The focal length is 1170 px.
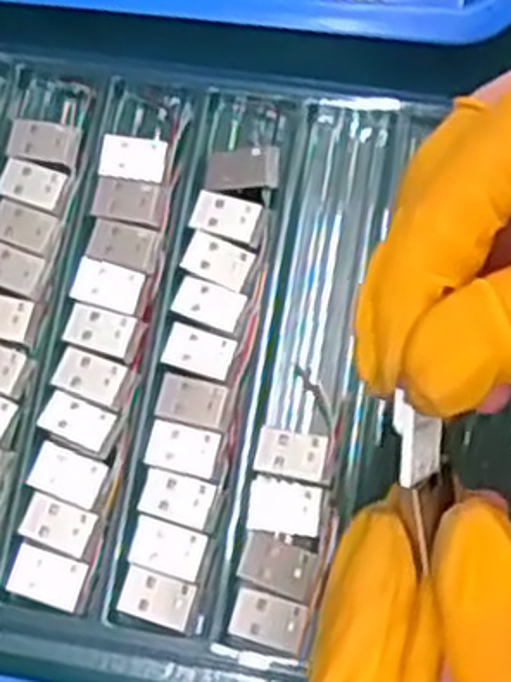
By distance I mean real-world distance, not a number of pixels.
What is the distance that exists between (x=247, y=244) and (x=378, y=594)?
13.4 cm

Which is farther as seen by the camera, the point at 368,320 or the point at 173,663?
the point at 173,663

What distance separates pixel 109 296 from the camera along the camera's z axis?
12.42 inches

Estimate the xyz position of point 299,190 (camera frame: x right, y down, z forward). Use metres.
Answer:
(0.012, -0.042, 0.322)

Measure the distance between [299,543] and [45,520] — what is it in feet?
0.212

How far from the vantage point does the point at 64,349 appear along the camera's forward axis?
0.312 metres

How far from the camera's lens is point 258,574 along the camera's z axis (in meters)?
0.296

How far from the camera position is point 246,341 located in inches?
12.26

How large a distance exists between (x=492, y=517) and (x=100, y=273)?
0.145 m

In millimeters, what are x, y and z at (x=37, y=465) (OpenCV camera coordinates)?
(-56, 32, 305)

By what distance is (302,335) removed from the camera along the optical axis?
12.34 inches

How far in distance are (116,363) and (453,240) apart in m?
0.134

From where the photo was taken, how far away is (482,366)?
19.4 centimetres

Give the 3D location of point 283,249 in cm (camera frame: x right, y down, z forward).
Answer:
(0.8, -2.5, 31.9)

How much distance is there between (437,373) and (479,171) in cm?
3.6

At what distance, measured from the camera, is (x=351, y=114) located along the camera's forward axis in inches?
12.82

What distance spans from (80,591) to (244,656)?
4.4 centimetres

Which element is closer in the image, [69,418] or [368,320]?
[368,320]

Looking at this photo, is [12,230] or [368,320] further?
[12,230]

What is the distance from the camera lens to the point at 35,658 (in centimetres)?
30.3

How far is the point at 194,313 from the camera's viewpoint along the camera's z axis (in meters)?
0.313
